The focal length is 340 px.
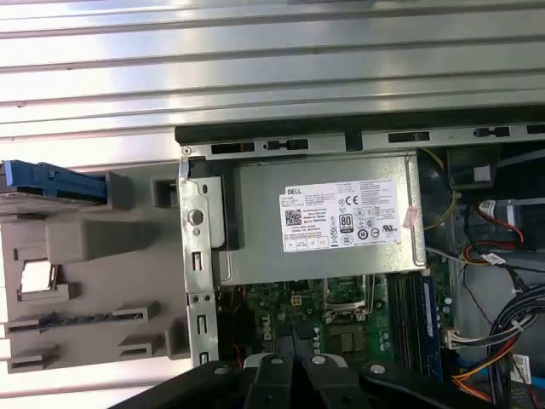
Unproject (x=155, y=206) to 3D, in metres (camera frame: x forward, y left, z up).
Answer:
(0.367, 0.126, 0.003)

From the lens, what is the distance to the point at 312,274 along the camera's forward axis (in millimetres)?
219

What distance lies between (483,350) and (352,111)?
0.282 m

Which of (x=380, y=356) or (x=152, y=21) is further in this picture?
(x=152, y=21)

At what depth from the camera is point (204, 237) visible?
205 mm

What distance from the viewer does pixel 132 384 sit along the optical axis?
36.6cm

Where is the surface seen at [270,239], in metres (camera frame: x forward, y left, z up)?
(0.219, 0.001, -0.020)

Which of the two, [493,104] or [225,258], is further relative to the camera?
[493,104]

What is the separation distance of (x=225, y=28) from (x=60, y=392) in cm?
44.5

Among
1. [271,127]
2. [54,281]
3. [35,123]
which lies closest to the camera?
[271,127]

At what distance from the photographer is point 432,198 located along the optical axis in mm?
372

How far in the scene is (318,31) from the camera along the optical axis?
15.26 inches

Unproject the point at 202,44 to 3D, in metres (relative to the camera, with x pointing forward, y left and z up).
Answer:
(0.384, 0.079, 0.188)

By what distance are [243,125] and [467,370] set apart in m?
0.320

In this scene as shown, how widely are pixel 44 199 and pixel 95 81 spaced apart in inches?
7.37

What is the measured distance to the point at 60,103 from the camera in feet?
1.241

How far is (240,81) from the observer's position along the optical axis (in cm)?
38.3

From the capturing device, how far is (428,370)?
1.142 ft

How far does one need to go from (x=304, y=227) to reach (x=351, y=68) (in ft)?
0.825

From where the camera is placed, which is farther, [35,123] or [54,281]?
[35,123]

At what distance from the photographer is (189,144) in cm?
21.0

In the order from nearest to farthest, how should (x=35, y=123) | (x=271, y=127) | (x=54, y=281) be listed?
(x=271, y=127), (x=54, y=281), (x=35, y=123)

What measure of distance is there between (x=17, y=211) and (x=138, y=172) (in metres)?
0.117
